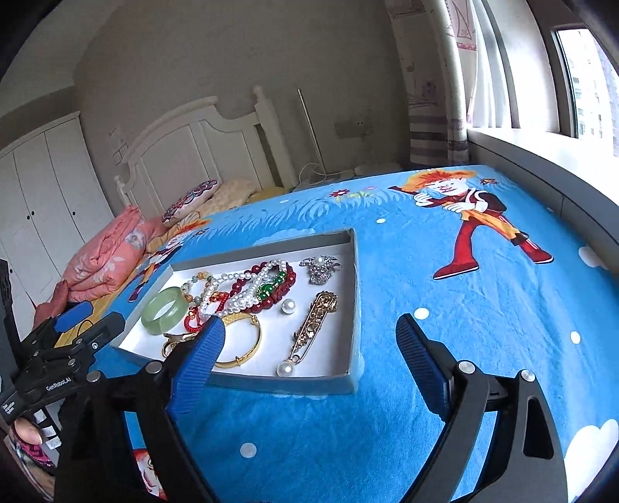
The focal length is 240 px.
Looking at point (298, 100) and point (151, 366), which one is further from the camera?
point (298, 100)

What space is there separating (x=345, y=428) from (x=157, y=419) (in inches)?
4.66

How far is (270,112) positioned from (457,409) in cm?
123.9

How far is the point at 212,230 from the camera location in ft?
1.644

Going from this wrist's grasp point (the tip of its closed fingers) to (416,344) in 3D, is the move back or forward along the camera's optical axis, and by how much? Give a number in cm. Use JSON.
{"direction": "back", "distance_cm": 4.4}

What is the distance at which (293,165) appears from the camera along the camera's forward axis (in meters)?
1.176

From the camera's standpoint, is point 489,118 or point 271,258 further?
point 489,118

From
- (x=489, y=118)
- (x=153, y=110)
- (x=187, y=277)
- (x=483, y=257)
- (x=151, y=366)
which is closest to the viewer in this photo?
(x=151, y=366)

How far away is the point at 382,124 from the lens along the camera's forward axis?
0.966m

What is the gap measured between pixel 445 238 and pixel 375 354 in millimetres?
162

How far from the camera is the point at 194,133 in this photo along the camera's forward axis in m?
1.138

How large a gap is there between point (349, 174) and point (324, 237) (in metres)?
0.861

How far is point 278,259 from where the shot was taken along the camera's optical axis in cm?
27.1

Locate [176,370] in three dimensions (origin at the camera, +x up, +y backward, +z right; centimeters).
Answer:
(-4.0, -6.7, -4.7)

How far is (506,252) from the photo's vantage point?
7.46 inches

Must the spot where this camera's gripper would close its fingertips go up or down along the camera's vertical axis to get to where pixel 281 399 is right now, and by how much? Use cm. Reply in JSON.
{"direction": "down", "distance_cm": 6.8}

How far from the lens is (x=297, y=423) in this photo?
13.1 centimetres

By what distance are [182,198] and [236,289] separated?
108.7 cm

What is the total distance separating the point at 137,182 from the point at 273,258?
1826 mm

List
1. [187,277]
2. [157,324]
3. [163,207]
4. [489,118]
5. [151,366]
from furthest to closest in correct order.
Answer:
[163,207]
[489,118]
[187,277]
[157,324]
[151,366]

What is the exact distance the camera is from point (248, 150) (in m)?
1.153

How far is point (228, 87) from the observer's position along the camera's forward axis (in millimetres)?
984

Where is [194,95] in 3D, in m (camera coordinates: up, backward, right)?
(0.932, -1.030, -0.678)

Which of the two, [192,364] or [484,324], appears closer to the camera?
[192,364]

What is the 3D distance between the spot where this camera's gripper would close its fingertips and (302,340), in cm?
6.4

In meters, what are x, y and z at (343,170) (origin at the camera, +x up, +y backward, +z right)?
(0.426, -1.136, 0.162)

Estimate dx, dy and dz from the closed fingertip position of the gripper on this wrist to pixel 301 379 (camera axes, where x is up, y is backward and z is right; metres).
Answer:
(-0.037, 0.000, -0.007)
